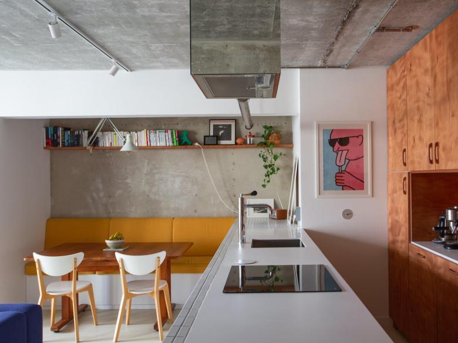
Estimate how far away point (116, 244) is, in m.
4.38
